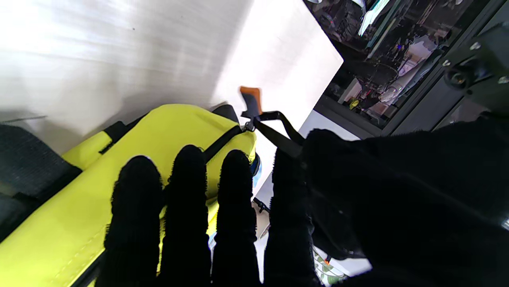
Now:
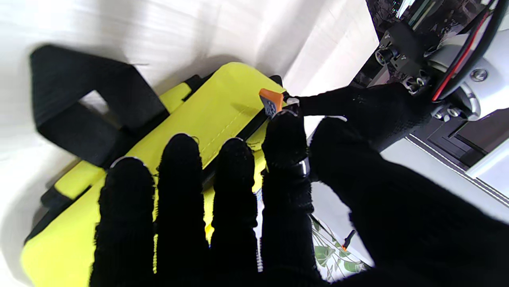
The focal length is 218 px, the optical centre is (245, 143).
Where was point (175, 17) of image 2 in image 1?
[72, 66]
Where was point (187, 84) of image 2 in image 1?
[107, 133]
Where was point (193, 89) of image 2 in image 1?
[115, 138]
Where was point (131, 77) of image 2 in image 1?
[16, 138]
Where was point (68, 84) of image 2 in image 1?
out of view
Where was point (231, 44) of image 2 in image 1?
[160, 82]
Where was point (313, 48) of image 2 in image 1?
[267, 72]
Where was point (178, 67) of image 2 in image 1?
[92, 115]
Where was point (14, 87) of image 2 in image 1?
out of view
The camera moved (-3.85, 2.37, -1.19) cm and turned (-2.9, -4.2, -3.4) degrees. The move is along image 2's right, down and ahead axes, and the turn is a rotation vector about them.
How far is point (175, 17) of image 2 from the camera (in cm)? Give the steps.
In image 1: (72, 66)
Lens distortion: small
Without the rotation = (72, 66) rotated by (2.9, 4.2, 3.4) degrees = (98, 48)
Disparity in x = 98 - 175 = -77 px
Pixels from centre = 98 - 245 = -147 px
Depth = (focal length * move right - pixels from centre * move ahead) / disparity = (218 * (-3.85) - (-147) * (-1.19)) / (-77) = (-839.3 - 174.93) / (-77) = -1014.23 / (-77) = 13.2 cm
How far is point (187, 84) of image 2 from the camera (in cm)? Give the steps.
In image 1: (107, 133)
Lens distortion: small
Without the rotation = (107, 133) rotated by (2.9, 4.2, 3.4) degrees = (129, 115)
Disparity in x = 129 - 187 = -58 px
Pixels from centre = 129 - 245 = -116 px
Depth = (focal length * move right - pixels from centre * move ahead) / disparity = (218 * (-3.85) - (-116) * (-1.19)) / (-58) = (-839.3 - 138.04) / (-58) = -977.34 / (-58) = 16.9 cm
